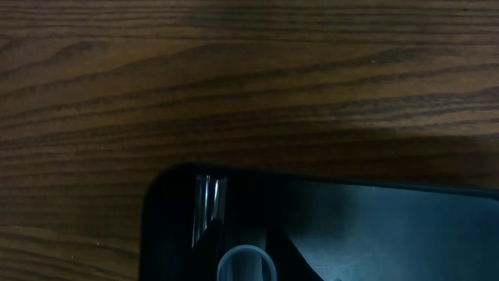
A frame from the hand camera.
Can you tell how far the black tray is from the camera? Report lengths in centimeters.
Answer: 14.0
